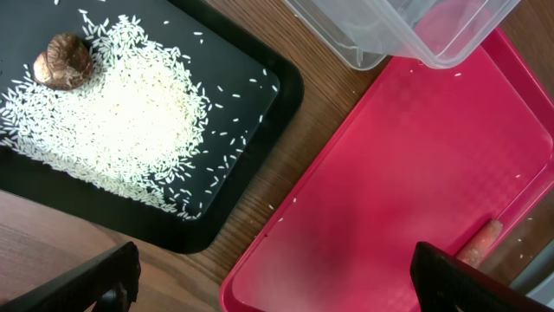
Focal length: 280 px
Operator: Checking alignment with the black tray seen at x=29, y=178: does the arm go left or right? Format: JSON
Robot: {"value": "left"}
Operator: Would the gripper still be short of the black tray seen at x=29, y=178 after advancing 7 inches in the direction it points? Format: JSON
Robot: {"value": false}
